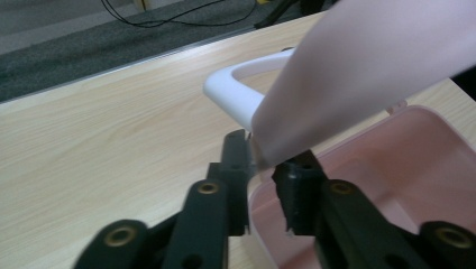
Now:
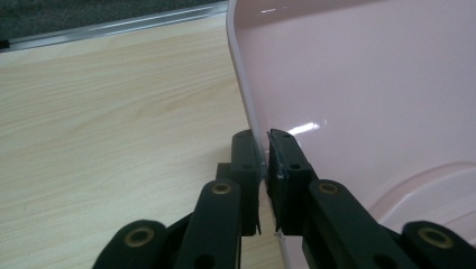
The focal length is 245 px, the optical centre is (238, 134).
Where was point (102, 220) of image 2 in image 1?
[87, 226]
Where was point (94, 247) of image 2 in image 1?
[82, 249]
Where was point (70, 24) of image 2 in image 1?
[43, 84]
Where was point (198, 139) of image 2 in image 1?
[162, 150]
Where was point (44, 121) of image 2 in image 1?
[30, 155]
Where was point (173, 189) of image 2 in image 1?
[145, 192]
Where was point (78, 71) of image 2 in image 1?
[56, 112]
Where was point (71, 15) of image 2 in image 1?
[43, 76]
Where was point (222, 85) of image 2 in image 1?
[178, 106]
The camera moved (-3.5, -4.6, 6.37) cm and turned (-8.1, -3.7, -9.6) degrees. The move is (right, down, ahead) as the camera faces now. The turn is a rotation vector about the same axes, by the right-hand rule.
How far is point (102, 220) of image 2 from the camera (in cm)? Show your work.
Same point in image 1: (87, 226)
Lens distortion: small
Corrected for the turn = (87, 226) rotated by (8.1, 3.7, 9.6) degrees = (103, 163)
Parallax in y = 163 - 220 = -57 px
Pixels from centre = 163 - 134 = 29 px
Depth = (focal length * move down - pixels from centre * move ahead) / parallax = (245 * (-4.6) - 29 * 6.37) / (-57) = (-1127 - 184.73) / (-57) = -1311.73 / (-57) = 23.0 cm
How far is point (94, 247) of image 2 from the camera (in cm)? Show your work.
Same point in image 1: (82, 249)
Lens distortion: small
Corrected for the turn = (82, 249) rotated by (8.1, 3.7, 9.6) degrees = (97, 182)
Parallax in y = 182 - 247 = -65 px
Pixels from centre = 182 - 134 = 48 px
Depth = (focal length * move down - pixels from centre * move ahead) / parallax = (245 * (-4.6) - 48 * 6.37) / (-65) = (-1127 - 305.76) / (-65) = -1432.76 / (-65) = 22.0 cm
